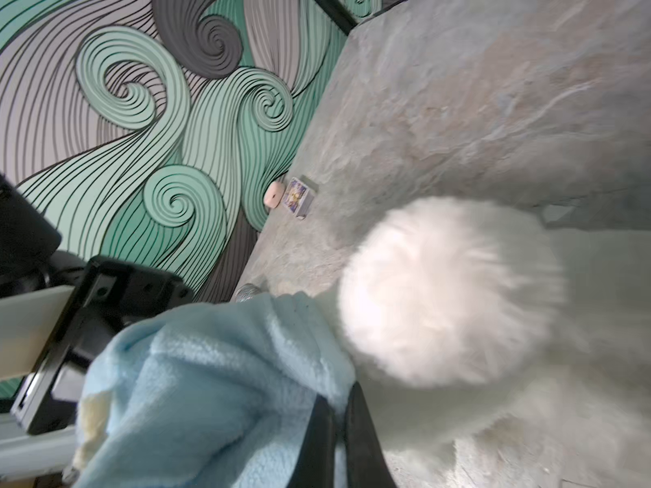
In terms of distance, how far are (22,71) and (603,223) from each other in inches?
31.29

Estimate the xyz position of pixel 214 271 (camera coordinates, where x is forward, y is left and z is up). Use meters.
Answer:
(0.721, 0.281, -0.066)

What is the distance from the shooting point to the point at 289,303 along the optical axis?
9.7 centimetres

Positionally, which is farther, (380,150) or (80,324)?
(380,150)

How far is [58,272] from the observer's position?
0.733 feet

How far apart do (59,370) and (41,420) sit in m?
0.03

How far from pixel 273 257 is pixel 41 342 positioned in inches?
16.64

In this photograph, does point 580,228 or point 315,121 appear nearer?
point 580,228

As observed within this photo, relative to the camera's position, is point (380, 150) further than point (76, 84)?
No

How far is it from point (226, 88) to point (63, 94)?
27.7cm

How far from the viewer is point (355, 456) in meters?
0.06

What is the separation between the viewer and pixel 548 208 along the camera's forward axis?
0.22m

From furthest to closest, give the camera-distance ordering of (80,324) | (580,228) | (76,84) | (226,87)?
(226,87), (76,84), (580,228), (80,324)

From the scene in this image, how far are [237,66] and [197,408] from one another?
2.249ft

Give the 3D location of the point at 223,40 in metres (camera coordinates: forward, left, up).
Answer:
(0.586, 0.213, 0.403)

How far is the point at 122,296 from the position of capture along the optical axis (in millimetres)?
203

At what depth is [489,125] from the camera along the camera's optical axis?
0.936 ft

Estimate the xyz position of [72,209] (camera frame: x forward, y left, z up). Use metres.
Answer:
(0.556, 0.486, 0.063)

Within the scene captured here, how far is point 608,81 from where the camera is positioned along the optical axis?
0.21 meters

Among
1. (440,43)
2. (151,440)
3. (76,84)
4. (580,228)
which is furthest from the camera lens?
(76,84)

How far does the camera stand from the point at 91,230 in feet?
1.90

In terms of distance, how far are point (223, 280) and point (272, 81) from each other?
481 mm

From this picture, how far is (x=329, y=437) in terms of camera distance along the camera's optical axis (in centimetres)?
7.0
